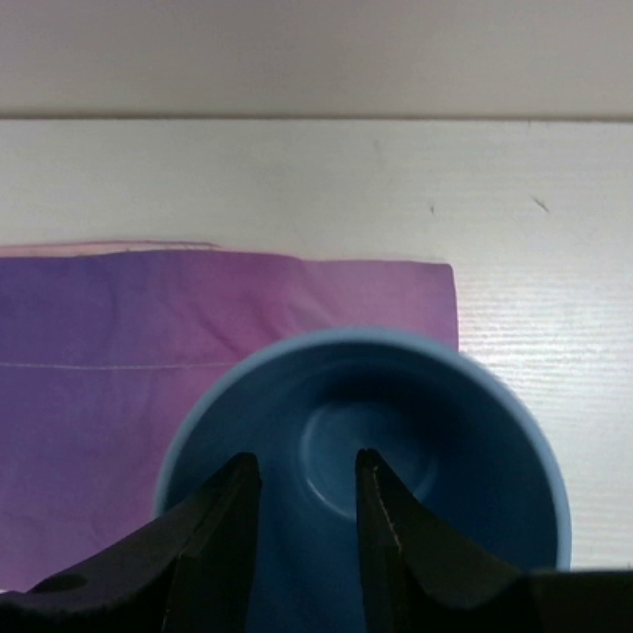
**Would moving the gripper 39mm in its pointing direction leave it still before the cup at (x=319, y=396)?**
Yes

